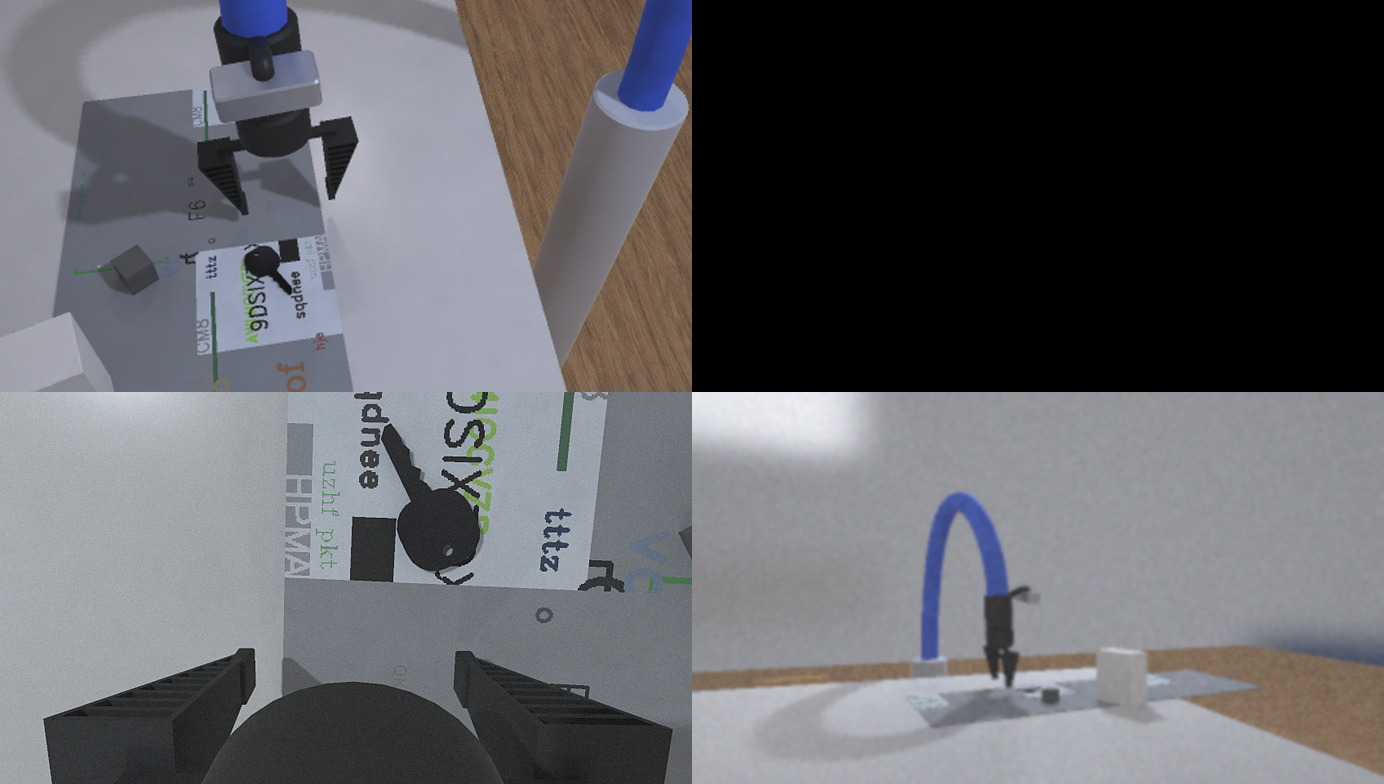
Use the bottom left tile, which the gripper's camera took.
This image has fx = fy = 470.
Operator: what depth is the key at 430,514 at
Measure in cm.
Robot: 17 cm
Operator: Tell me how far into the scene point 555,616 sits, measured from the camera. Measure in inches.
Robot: 7 in
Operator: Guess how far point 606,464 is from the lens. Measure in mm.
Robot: 167 mm
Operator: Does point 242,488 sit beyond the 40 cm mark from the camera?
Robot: no
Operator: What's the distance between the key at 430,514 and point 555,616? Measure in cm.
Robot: 6 cm
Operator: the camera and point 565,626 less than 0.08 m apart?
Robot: no
